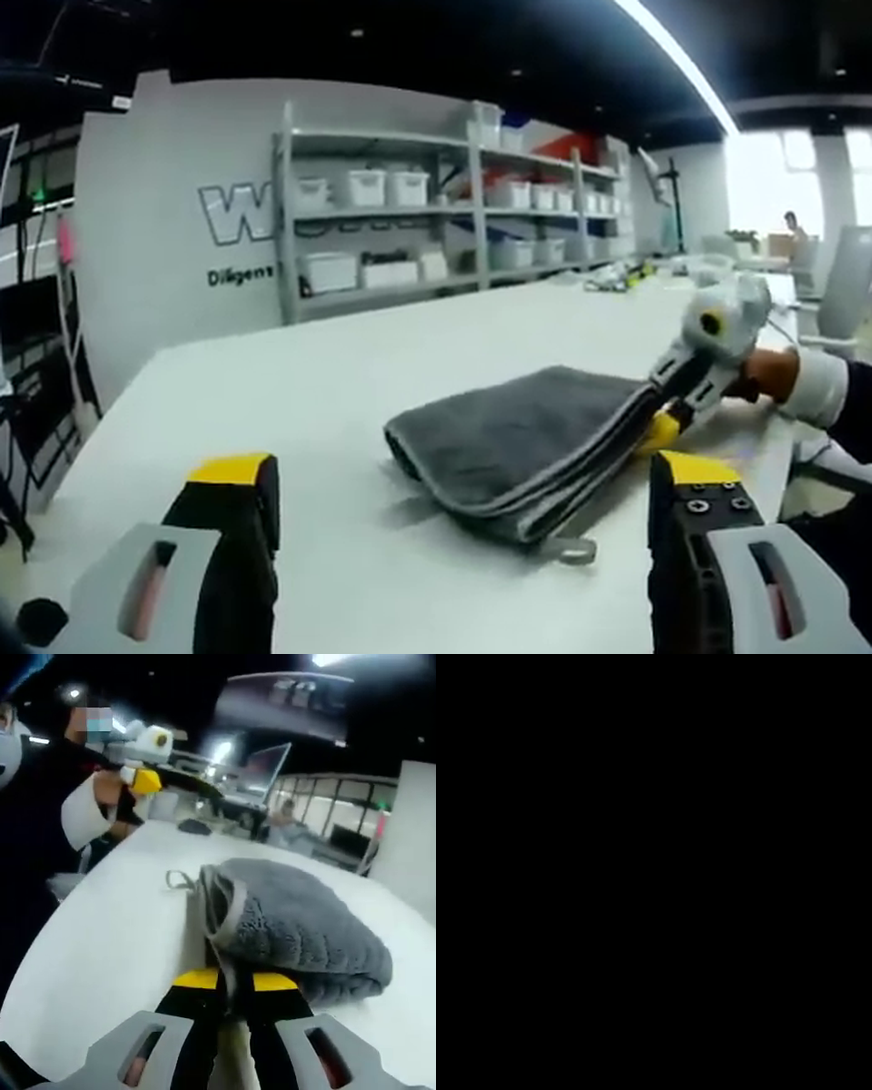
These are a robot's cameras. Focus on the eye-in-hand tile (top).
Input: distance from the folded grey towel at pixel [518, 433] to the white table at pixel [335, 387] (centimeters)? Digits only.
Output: 35.8
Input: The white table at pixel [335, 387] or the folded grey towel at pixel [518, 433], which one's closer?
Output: folded grey towel
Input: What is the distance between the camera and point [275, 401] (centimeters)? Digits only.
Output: 47.9
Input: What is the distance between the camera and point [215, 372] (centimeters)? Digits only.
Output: 63.4
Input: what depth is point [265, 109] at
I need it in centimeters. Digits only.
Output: 223.7
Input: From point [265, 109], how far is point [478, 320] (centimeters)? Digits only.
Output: 263.7
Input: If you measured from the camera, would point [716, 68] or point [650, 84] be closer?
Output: point [716, 68]
